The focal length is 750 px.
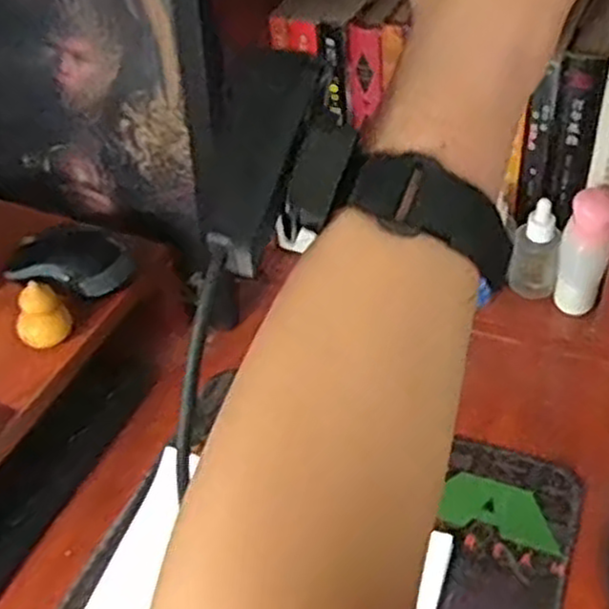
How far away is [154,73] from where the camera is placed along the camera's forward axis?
54.1 centimetres

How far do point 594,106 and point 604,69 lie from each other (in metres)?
0.029

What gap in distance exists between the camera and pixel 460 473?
0.541m

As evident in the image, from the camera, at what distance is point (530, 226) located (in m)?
0.594

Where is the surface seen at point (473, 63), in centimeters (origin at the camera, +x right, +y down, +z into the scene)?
(5.7, -8.1, 24.3)

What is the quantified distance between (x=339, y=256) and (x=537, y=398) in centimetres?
40.7

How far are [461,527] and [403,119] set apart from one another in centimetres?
35.3

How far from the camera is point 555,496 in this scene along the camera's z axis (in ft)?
1.724

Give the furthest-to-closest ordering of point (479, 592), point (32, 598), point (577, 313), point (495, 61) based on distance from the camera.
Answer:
point (577, 313) → point (32, 598) → point (479, 592) → point (495, 61)

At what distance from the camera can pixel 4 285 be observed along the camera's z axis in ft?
1.903

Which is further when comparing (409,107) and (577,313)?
(577,313)

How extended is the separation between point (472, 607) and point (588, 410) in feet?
0.614

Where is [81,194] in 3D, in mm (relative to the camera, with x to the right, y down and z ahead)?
(-180, -92, 639)

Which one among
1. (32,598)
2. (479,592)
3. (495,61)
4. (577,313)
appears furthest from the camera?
(577,313)

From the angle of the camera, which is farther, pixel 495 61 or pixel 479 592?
pixel 479 592

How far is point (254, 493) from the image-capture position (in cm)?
22.0

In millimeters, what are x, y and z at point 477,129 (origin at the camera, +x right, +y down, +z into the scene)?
(58, -59, 245)

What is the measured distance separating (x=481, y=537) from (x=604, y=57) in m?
0.343

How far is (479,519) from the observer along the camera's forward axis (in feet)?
1.698

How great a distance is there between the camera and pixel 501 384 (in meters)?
0.605

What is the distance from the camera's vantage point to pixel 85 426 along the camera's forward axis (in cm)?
60.8

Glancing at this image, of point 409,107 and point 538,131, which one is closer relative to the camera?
point 409,107
